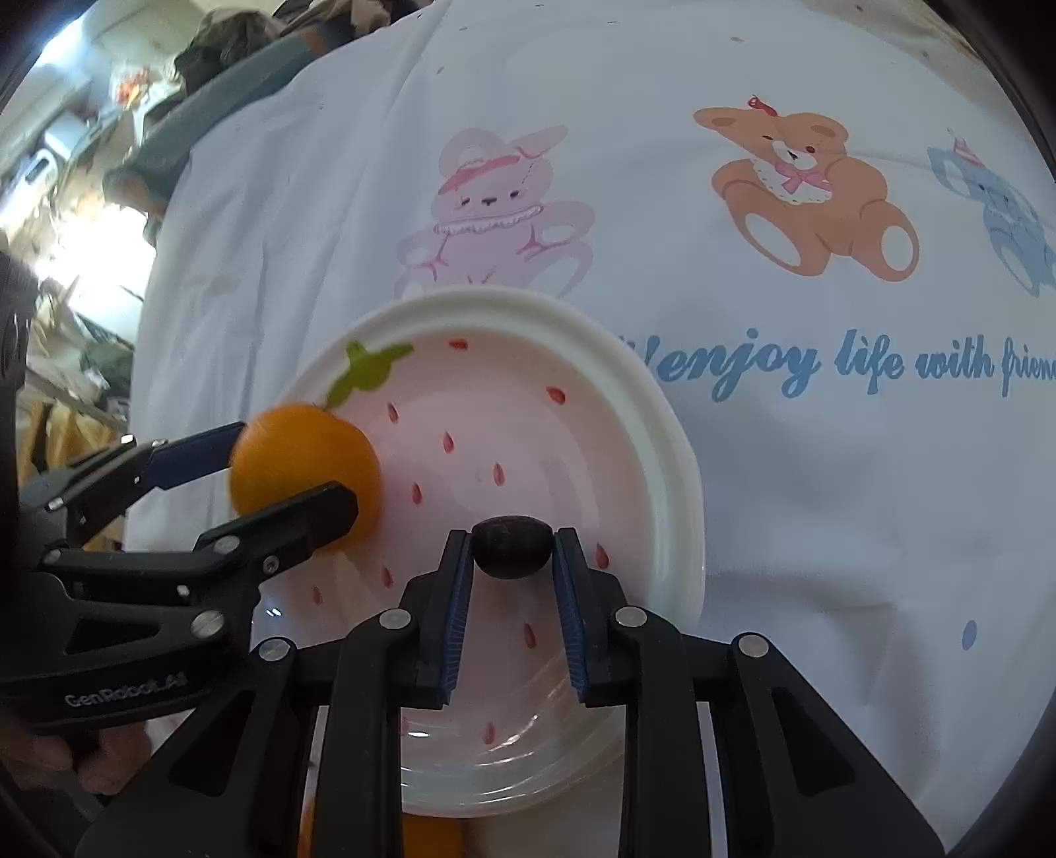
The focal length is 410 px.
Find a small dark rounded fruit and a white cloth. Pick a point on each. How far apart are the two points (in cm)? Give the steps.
Small dark rounded fruit: pixel (512, 536), depth ≈ 11.3 cm
White cloth: pixel (825, 528), depth ≈ 9.1 cm
Offset across the image ≈ 9.2 cm
Depth offset = 11.3 - 9.1 = 2.2 cm
Distance = sqrt(offset across the image^2 + depth offset^2) = sqrt(9.2^2 + 2.2^2) = 9.5 cm
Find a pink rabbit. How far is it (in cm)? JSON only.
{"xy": [489, 198], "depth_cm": 19.4}
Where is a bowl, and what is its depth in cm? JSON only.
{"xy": [667, 423], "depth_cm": 10.7}
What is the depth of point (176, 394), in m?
0.24
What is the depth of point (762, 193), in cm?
12.8
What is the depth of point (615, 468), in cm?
12.4
